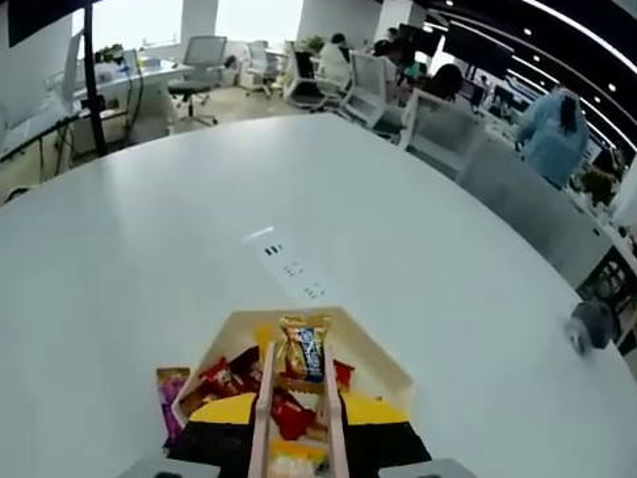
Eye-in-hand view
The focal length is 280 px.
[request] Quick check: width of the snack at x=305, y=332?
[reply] 1.9 cm
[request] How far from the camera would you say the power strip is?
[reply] 35.0 cm
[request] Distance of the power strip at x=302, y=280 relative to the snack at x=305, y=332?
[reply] 20.8 cm
